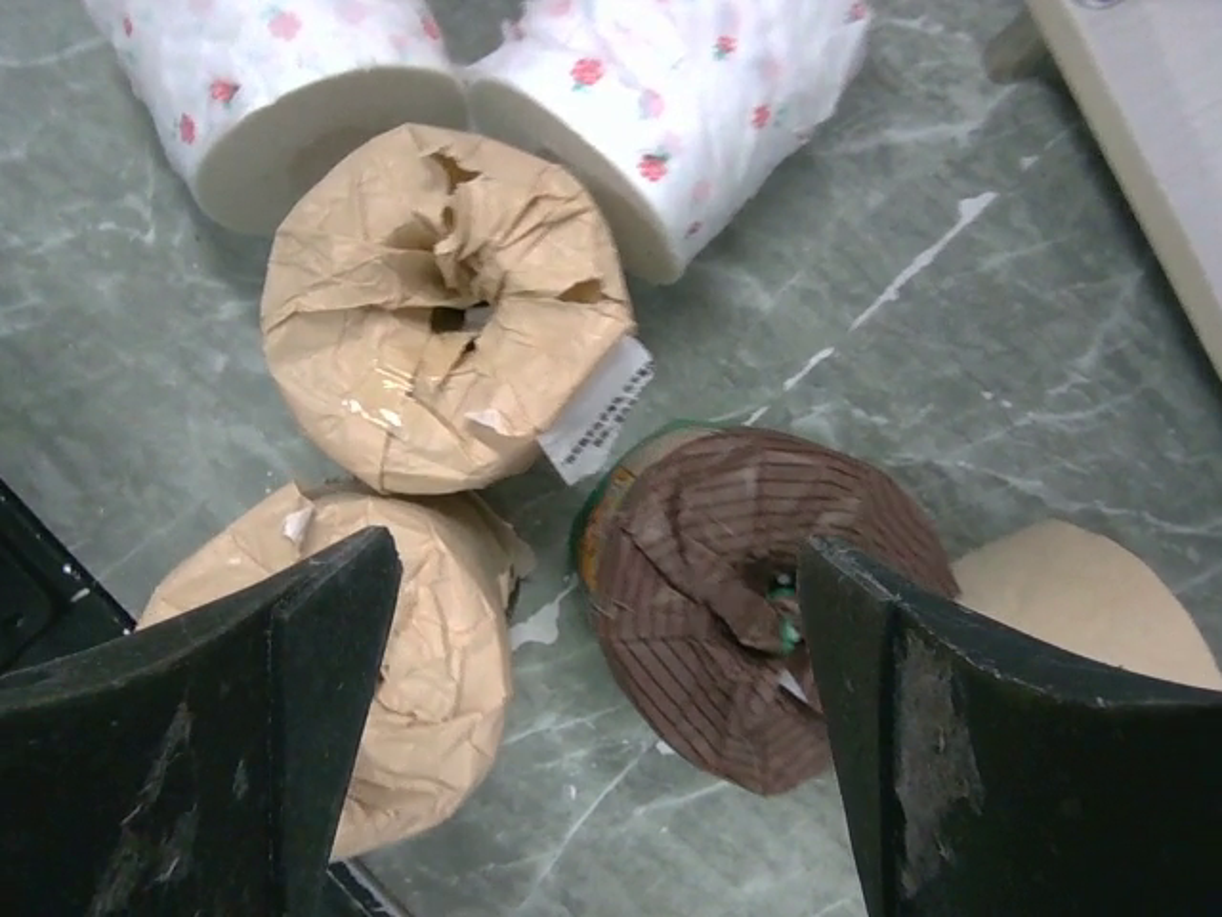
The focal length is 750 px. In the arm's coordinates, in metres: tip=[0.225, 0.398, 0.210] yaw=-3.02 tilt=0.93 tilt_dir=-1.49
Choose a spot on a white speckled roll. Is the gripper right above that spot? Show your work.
White speckled roll: at (260, 94)
Spot straight below the gripper: (601, 520)
Error right in the image ≈ -0.109 m
Error up in the image ≈ 0.134 m
Image right, in the arm's axes = (cos(yaw), sin(yaw)) = (cos(-3.02), sin(-3.02)) = (-0.993, -0.121)
Image up, in the arm's axes = (-sin(yaw), cos(yaw)) = (0.121, -0.993)
Move = error right × image right + error up × image up = -0.109 × (-0.993, -0.121) + 0.134 × (0.121, -0.993) = (0.124, -0.120) m
Target = tip + move = (0.225, 0.398) + (0.124, -0.120) = (0.349, 0.278) m
Length of the move = √(0.124² + (-0.120)²) = 0.173 m
Lined up (within 0.02 m)? 0.173 ≥ 0.02, so no
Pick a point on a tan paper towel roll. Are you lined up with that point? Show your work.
Tan paper towel roll: at (430, 740)
Spot straight below the gripper: (601, 520)
Error right in the image ≈ -0.050 m
Error up in the image ≈ -0.064 m
Image right, in the arm's axes = (cos(yaw), sin(yaw)) = (cos(-3.02), sin(-3.02)) = (-0.993, -0.121)
Image up, in the arm's axes = (-sin(yaw), cos(yaw)) = (0.121, -0.993)
Move = error right × image right + error up × image up = -0.050 × (-0.993, -0.121) + (-0.064) × (0.121, -0.993) = (0.042, 0.070) m
Target = tip + move = (0.225, 0.398) + (0.042, 0.070) = (0.267, 0.468) m
Length of the move = √(0.042² + 0.070²) = 0.082 m
Lined up (within 0.02 m)? 0.082 ≥ 0.02, so no
